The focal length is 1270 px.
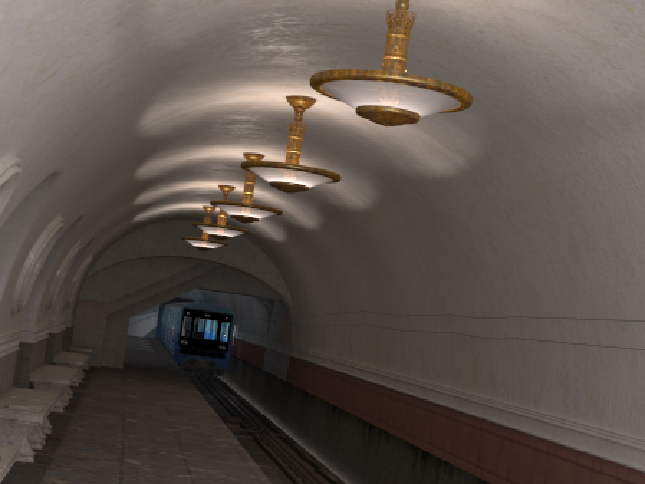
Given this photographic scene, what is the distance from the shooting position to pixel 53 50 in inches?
277

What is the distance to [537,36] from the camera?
8458mm

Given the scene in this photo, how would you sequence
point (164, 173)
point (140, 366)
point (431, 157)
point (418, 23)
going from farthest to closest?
point (140, 366)
point (164, 173)
point (431, 157)
point (418, 23)

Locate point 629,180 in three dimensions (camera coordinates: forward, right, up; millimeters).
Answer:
(9435, 2256, 451)

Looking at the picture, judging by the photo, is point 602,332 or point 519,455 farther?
point 519,455

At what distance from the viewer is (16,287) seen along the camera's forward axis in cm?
1399

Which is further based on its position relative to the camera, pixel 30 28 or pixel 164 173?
pixel 164 173

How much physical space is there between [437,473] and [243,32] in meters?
9.09

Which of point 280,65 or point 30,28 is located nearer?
point 30,28

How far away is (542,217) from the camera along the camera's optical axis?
38.3ft

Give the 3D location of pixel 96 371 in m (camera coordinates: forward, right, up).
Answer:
(30.73, -5.48, -3.14)

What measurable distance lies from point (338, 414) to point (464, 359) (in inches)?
373

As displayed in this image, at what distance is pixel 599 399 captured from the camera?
448 inches

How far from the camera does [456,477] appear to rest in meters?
16.1

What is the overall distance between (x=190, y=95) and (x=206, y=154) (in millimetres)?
5612

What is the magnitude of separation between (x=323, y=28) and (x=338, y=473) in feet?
51.7

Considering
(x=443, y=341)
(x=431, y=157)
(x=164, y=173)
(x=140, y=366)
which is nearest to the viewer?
(x=431, y=157)

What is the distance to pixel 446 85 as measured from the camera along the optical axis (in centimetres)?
749

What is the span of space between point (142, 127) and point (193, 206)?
14400 mm

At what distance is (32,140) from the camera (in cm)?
889

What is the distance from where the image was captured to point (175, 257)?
32.5m

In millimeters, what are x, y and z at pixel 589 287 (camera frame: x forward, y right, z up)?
(11311, 2360, -409)

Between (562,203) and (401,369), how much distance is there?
892 cm
